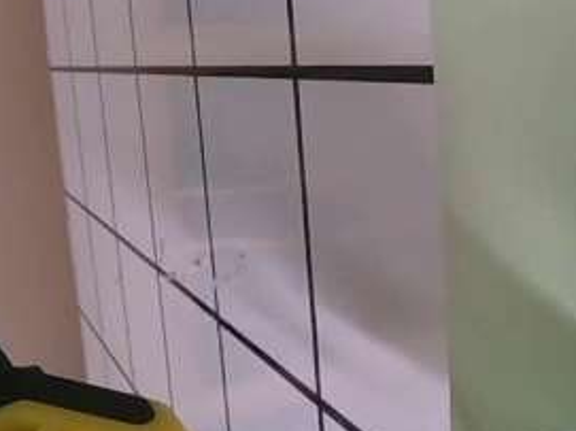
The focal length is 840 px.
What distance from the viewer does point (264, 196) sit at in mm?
280

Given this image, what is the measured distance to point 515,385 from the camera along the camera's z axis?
0.161 metres

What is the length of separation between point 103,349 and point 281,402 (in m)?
0.386

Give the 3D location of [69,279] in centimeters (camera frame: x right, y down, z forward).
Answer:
(-18.8, 5.5, 77.3)

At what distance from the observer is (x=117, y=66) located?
0.464 meters

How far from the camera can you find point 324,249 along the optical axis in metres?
0.241

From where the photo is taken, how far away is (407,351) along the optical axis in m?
0.203

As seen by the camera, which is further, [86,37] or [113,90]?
[86,37]

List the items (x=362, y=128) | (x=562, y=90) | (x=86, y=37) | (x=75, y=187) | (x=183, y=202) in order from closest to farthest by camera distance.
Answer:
(x=562, y=90) → (x=362, y=128) → (x=183, y=202) → (x=86, y=37) → (x=75, y=187)

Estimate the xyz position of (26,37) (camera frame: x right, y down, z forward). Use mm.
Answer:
(-213, -148, 727)

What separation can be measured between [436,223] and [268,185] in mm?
102

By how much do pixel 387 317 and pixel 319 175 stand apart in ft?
0.155

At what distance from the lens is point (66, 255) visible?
0.768 meters

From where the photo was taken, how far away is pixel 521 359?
0.158 metres

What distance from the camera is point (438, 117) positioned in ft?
0.569

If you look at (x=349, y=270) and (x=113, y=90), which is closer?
(x=349, y=270)

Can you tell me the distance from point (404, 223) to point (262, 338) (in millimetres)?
123

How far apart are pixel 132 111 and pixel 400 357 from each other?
27.7 cm

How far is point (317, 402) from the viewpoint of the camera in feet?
0.860

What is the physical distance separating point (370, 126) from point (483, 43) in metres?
0.052

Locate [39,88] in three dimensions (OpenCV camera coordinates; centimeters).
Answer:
(-20.5, -10.7, 73.7)

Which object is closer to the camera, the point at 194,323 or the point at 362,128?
the point at 362,128

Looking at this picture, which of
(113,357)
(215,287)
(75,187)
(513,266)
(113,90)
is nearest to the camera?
(513,266)
